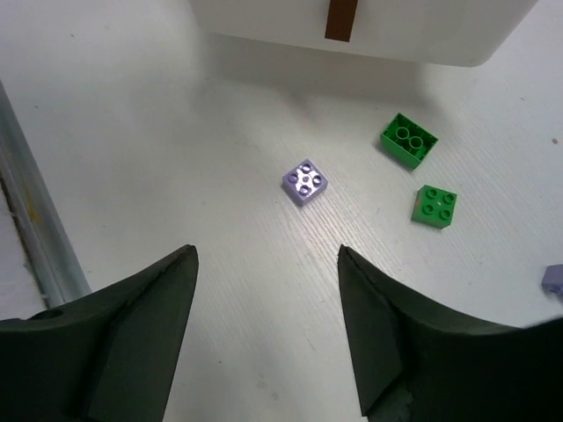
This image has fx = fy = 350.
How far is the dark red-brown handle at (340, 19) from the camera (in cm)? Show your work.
True size ≈ 2.0 cm
Edges: (327, 17), (353, 21)
Size in pixels = sqrt((353 - 327)^2 + (21 - 17)^2) = 26 px
Depth = focal length * true size / size in pixels = 350 * 2.0 / 26 = 26.9 cm
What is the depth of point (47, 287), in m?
0.330
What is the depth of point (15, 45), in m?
0.400
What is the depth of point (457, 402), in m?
0.059
